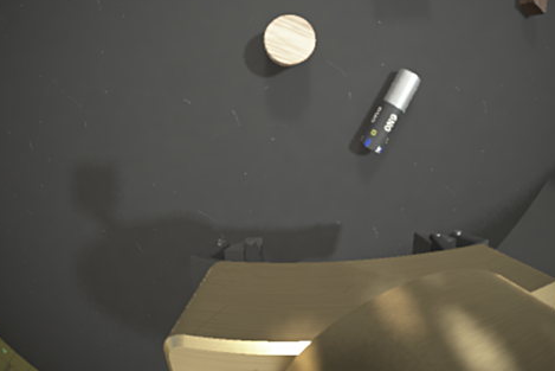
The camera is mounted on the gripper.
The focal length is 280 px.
(1) How far left or right of the fingertips is the battery at (391, 110), in cm?
Solution: 4.3 centimetres right.
(2) Left or right of the gripper: the cylinder at (289, 40)?
Solution: Left.
(3) closer to the fingers: the spot at pixel (110, 125) or the spot at pixel (14, 132)
Solution: The spot at pixel (110, 125).
(4) Does the hand have to go higher or lower in its camera image to point at the battery at (391, 110)?
Solution: Up.
(5) If we only count the gripper's forward direction, how far is the cube at (533, 0) from the fingertips, in cm?
Solution: ~0.8 centimetres.
